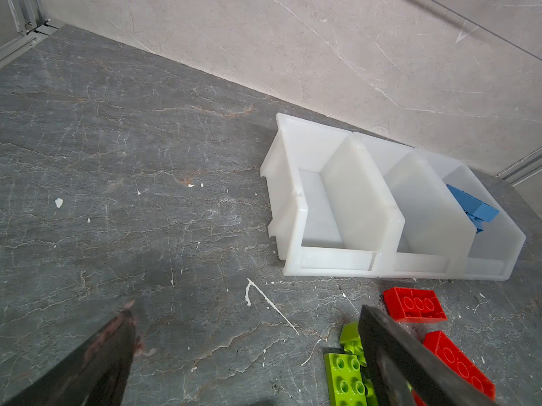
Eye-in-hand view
Which of the blue rectangular plastic brick near column 474, row 206 or the green brick near column 345, row 385 could the wrist camera touch with a longer straight move? Answer: the blue rectangular plastic brick
Would the green brick near column 345, row 385 have a smaller row number than the blue rectangular plastic brick near column 474, row 206 in an image array where row 0 is the top? Answer: no
Pulled directly away from the camera, would the blue rectangular plastic brick near column 474, row 206 lead the way ahead of the green brick near column 345, row 385? Answer: yes
To touch the blue rectangular plastic brick near column 474, row 206 and then the green brick near column 345, row 385, should the gripper travel to the right or left? Answer: left
A scan reads the image's pixels row by row starting from the top. Which does it reach first, the green brick near column 345, row 385 or the blue rectangular plastic brick near column 474, row 206? Answer: the blue rectangular plastic brick
If the blue rectangular plastic brick near column 474, row 206 slid sideways at a constant speed, which way, right or left, would get it out of the photo sooner? Answer: right
